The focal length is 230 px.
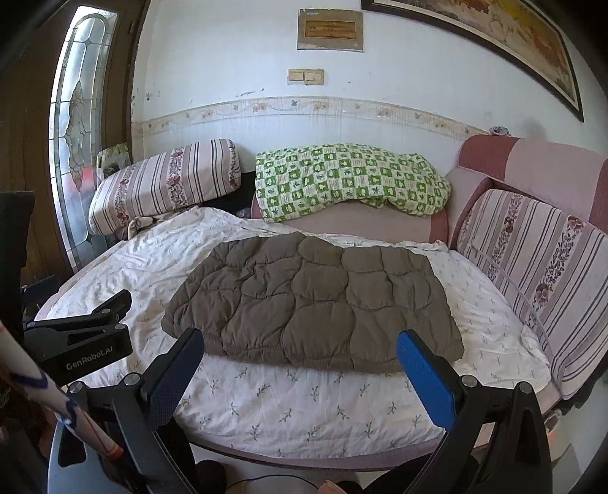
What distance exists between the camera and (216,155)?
86.1 cm

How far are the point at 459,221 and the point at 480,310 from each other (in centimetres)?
46.2

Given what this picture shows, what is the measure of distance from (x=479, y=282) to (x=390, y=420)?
1.908 feet

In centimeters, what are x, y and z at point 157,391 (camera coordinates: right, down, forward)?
(-5.1, 4.7, 6.3)

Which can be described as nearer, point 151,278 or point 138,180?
point 151,278

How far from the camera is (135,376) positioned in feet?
0.21

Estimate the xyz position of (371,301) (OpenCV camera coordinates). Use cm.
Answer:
(12.5, 6.8, 39.4)

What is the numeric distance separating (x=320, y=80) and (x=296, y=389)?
1197 mm

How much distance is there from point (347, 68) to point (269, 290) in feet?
3.61

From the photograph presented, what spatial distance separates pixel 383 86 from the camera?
0.83 metres

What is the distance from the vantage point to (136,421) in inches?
1.80

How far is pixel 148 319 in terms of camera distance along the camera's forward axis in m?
0.41

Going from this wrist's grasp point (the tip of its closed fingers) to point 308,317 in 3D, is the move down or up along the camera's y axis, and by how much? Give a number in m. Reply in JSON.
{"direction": "down", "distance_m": 0.048}

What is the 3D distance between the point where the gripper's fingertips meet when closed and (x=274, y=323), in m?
0.22

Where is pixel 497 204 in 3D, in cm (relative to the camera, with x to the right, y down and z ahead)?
(70.3, -20.5, 59.5)

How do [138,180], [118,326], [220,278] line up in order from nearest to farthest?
1. [118,326]
2. [220,278]
3. [138,180]

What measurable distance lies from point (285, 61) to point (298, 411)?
1.32 meters

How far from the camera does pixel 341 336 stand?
0.33 meters

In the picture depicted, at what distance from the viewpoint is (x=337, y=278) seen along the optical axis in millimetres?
427

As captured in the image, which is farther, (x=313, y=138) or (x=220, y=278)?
(x=313, y=138)

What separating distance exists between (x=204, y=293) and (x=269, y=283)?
12.2 cm

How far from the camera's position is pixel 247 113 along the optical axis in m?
0.98

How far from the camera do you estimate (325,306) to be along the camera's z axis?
0.37 metres

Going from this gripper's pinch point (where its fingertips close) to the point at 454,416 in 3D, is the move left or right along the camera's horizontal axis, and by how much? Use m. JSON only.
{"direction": "right", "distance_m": 0.052}

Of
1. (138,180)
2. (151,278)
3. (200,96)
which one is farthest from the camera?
(200,96)

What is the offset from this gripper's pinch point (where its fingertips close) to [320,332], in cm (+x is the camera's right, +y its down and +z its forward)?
(2.8, 6.7, 20.3)

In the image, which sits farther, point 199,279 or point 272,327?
point 199,279
